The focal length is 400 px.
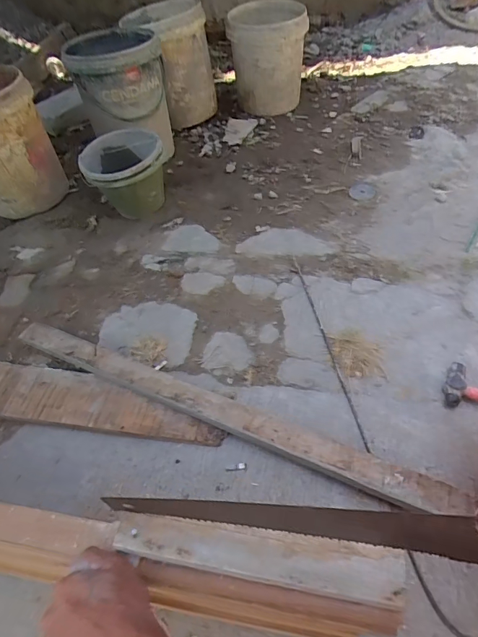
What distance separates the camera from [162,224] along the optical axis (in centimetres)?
119.7

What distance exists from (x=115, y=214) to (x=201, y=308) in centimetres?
47.4

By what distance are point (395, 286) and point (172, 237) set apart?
61.9 cm

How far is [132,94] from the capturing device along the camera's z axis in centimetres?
115.5

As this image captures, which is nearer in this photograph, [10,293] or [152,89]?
[10,293]

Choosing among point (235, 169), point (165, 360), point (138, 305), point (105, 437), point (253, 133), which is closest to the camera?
point (105, 437)

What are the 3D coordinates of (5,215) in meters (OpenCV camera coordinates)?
(-0.729, -0.321, 1.259)

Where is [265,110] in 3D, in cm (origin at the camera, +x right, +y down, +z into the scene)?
(10.1, -79.6, 154.3)

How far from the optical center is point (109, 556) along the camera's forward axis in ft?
1.35

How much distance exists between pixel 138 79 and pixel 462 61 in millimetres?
1364

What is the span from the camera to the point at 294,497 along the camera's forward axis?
689 millimetres

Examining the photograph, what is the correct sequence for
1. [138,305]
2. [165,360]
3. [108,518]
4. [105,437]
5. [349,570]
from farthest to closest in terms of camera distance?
[138,305]
[165,360]
[105,437]
[108,518]
[349,570]

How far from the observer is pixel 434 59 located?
1.67 m

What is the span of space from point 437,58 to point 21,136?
5.354 ft

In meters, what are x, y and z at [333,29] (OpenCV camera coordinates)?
(0.433, -1.326, 1.855)

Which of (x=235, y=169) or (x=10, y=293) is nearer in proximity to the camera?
(x=10, y=293)

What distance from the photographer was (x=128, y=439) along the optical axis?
0.78 metres

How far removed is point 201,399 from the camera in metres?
0.78

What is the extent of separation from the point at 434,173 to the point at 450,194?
0.10 m

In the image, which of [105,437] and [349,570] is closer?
[349,570]

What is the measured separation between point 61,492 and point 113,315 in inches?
15.76

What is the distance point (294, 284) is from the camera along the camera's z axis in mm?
998

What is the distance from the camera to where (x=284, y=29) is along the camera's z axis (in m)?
1.29
